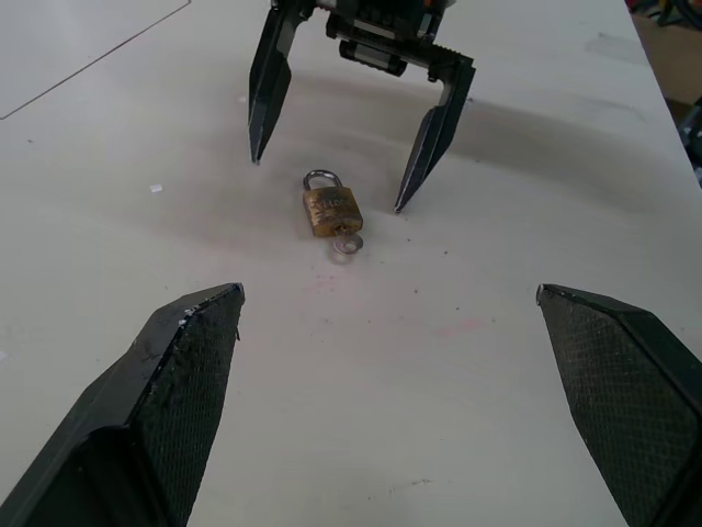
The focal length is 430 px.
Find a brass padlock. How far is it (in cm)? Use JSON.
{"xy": [335, 216], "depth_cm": 19.3}
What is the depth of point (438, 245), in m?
0.199
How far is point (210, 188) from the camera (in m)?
0.204
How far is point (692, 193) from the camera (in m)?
0.254
